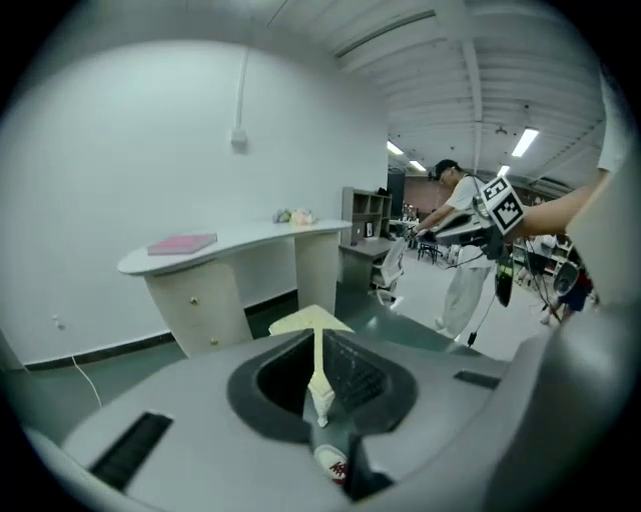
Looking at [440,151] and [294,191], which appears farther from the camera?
[440,151]

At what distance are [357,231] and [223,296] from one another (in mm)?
1573

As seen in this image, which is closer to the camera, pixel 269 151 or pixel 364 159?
pixel 269 151

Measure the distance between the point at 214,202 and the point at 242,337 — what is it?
0.823m

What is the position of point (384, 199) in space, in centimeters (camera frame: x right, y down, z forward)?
(88.0, -76.3, 187.3)

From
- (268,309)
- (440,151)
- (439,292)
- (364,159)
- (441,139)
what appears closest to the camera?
(268,309)

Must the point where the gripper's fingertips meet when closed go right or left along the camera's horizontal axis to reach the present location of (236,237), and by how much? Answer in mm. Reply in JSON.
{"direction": "left", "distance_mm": 353}

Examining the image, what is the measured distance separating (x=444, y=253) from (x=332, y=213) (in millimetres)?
3785

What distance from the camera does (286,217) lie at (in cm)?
92.1

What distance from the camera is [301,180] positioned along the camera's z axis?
1.151m

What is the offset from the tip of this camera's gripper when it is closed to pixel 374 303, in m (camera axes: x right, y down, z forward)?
(0.506, 0.390, 1.213)

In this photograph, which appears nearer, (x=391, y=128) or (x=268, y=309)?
(x=268, y=309)

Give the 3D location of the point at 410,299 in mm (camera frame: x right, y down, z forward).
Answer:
(1215, 581, 1791)

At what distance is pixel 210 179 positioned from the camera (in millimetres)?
751

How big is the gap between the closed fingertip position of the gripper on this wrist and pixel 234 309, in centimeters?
71.1

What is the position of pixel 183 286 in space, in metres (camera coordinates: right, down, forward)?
(-0.454, 0.103, 0.404)

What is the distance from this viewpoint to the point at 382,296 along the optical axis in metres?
1.808

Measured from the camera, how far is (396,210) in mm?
2255

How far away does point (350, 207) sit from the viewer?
1442 millimetres

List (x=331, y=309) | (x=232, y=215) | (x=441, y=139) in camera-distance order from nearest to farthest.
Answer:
(x=232, y=215) < (x=331, y=309) < (x=441, y=139)

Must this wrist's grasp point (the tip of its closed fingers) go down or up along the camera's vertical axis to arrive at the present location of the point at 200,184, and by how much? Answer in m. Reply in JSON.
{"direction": "up", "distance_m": 0.484}

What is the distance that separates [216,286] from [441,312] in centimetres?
222.9

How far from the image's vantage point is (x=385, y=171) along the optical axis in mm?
1860

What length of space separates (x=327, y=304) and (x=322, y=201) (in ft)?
2.945

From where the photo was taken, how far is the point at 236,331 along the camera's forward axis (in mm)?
658

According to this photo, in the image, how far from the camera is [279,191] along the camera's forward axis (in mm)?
1064

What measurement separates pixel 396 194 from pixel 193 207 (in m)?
2.556
